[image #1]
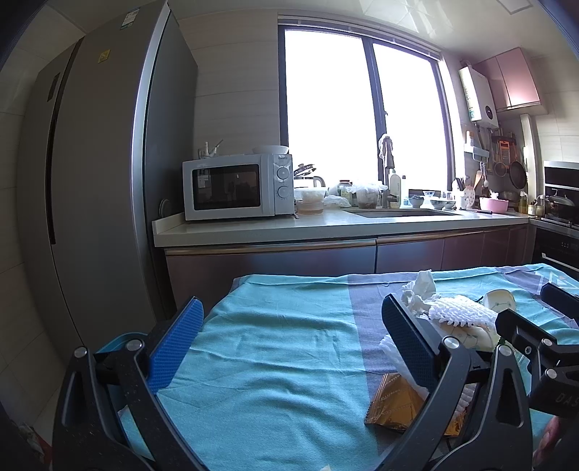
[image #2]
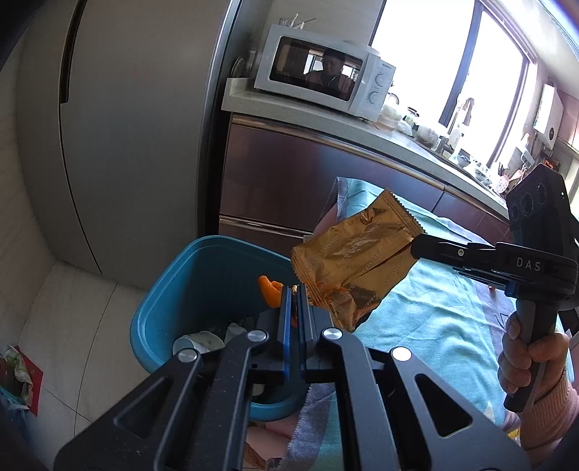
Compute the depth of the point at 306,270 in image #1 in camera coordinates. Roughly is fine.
71 centimetres

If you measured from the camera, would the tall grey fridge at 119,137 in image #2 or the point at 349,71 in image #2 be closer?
the tall grey fridge at 119,137 in image #2

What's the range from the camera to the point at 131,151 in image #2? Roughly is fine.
43 centimetres

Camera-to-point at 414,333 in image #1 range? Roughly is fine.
7 centimetres

